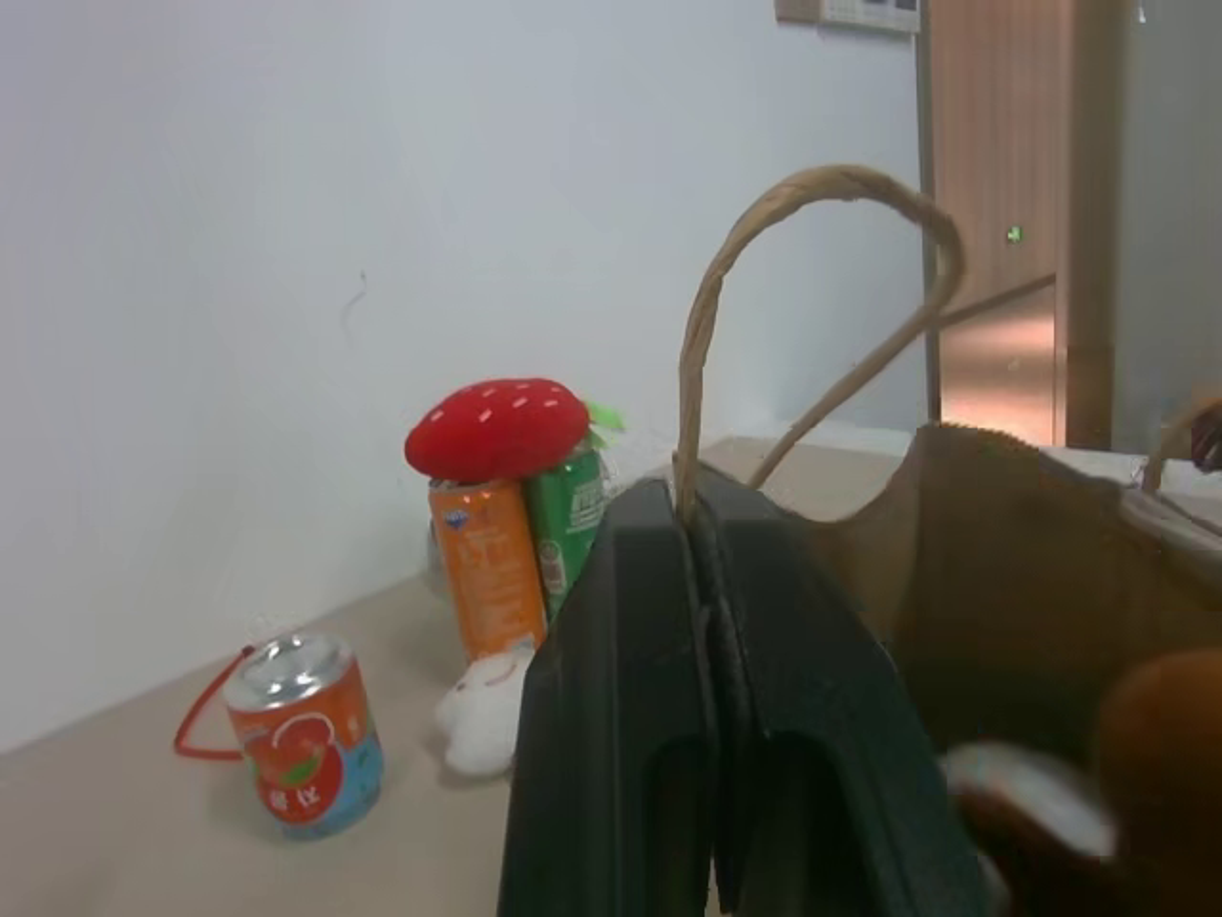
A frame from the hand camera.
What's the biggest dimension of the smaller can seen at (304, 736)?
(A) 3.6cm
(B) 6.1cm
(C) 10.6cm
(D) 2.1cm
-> C
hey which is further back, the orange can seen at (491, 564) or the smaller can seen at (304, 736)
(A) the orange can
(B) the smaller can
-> A
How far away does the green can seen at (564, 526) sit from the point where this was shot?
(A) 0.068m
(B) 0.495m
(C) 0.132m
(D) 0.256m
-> B
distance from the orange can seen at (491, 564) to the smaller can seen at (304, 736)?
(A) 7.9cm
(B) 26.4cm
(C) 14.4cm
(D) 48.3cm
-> C
